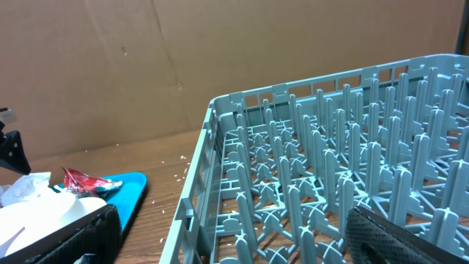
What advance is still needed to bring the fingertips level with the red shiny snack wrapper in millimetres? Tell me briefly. 280 millimeters ahead.
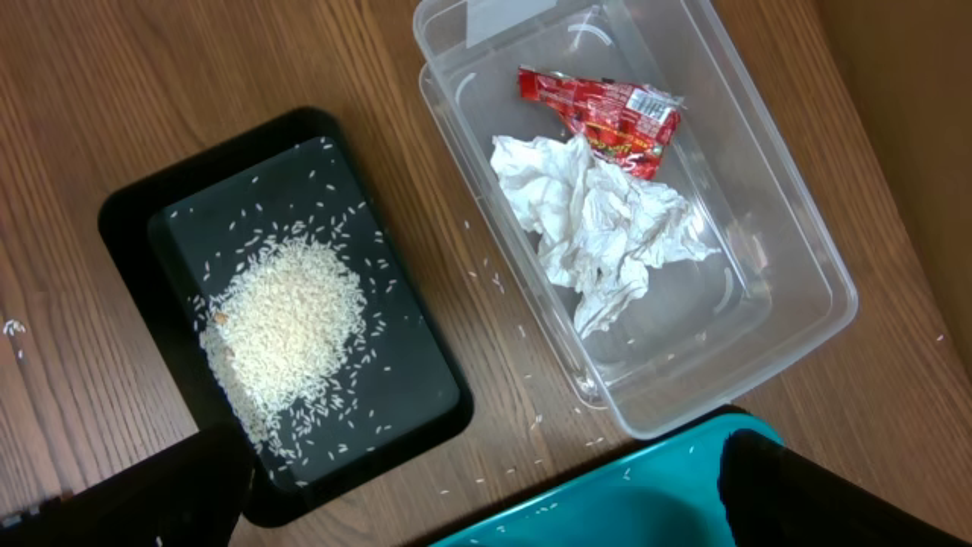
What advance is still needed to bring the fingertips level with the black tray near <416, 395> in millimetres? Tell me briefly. 248 millimeters ahead.
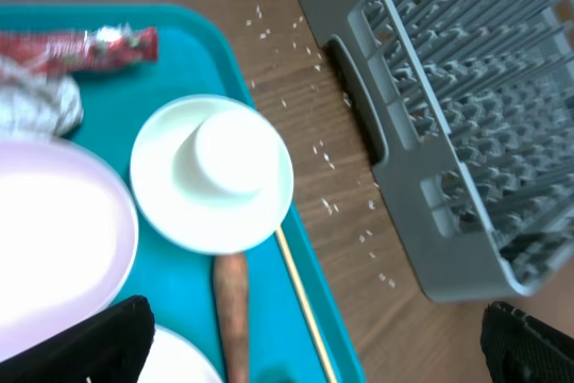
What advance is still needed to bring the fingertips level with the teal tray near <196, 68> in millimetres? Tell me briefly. 262 millimeters ahead.
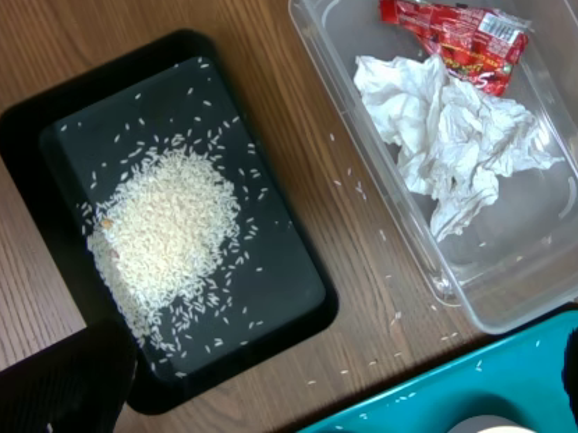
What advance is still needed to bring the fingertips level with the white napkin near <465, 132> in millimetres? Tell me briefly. 288 millimeters ahead.
